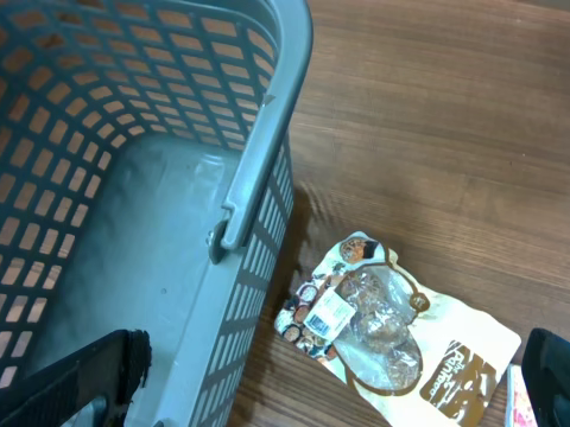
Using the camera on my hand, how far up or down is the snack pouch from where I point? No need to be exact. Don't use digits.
twenty-three centimetres down
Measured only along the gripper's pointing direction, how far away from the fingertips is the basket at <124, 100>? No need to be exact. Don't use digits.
thirty-six centimetres
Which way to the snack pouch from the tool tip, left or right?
right
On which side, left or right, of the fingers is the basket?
left
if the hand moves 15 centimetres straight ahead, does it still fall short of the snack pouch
yes
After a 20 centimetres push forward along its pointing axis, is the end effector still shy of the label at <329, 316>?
yes
